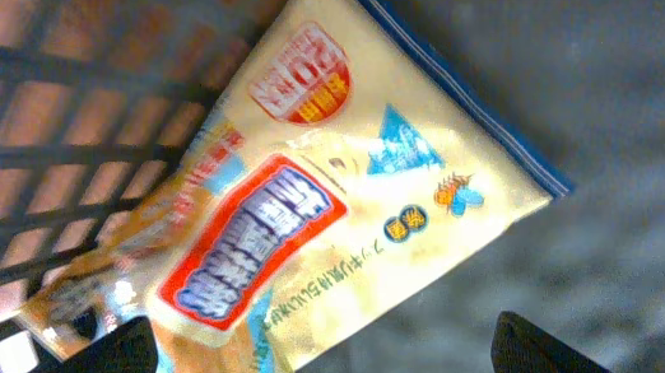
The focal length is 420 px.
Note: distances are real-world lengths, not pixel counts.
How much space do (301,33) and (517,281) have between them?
142mm

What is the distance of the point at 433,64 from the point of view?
0.536 feet

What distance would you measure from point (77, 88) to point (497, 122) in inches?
5.94

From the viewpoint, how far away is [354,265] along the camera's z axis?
0.19 m

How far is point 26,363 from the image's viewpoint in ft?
0.61

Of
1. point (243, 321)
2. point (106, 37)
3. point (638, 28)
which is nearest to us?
point (106, 37)

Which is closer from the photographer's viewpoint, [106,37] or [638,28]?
[106,37]

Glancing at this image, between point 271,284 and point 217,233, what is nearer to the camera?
point 217,233

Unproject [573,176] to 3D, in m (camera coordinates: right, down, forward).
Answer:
(0.100, -0.004, 0.171)

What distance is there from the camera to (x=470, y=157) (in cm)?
16.2

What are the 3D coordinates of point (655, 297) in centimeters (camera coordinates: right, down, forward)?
(13.3, 4.6, 17.0)

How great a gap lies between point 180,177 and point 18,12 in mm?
82

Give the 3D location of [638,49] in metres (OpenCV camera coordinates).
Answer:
(0.116, -0.052, 0.157)

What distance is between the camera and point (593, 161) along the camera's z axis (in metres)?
0.17

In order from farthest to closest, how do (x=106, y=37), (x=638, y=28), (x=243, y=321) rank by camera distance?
(x=243, y=321) → (x=638, y=28) → (x=106, y=37)

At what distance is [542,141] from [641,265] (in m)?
0.07

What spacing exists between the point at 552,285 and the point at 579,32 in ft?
0.35

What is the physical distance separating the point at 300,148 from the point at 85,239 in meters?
0.12

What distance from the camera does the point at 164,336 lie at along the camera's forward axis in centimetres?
16.7

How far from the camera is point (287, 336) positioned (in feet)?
0.67

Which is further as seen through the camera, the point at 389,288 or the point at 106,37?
the point at 389,288

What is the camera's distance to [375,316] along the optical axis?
0.638ft

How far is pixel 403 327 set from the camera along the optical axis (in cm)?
20.4
